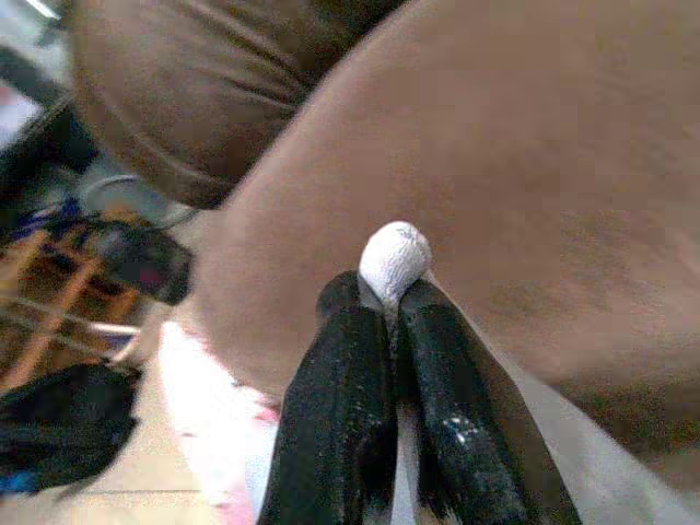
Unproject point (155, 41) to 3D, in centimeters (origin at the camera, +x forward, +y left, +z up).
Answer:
(51.5, 23.0, 25.7)

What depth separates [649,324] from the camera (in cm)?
17.1

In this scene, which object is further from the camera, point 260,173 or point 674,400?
point 260,173

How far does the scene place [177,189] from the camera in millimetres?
556

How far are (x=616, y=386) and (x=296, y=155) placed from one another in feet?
1.017

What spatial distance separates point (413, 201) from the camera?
0.258 metres

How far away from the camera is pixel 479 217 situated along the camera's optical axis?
22.5 centimetres

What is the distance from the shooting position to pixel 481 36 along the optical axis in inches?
11.96

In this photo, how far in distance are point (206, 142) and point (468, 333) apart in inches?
20.60

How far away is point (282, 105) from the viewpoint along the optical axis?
1.899ft

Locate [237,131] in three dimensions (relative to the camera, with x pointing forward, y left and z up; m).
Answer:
(0.548, 0.142, 0.159)

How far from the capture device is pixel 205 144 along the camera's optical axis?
0.532 metres

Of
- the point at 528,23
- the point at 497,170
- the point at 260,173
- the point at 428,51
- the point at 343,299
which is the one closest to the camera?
the point at 343,299

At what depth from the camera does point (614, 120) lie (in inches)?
7.92

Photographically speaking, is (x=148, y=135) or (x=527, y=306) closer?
(x=527, y=306)

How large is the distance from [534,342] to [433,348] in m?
0.144

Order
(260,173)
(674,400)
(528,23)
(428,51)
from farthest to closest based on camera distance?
(260,173), (428,51), (528,23), (674,400)

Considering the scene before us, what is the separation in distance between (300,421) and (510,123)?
22.2 cm

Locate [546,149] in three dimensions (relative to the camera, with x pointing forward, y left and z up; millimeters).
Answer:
(217, -96, 54)

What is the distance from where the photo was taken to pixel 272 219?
366mm

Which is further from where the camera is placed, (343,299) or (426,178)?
(426,178)

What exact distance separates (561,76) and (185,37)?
0.459 m
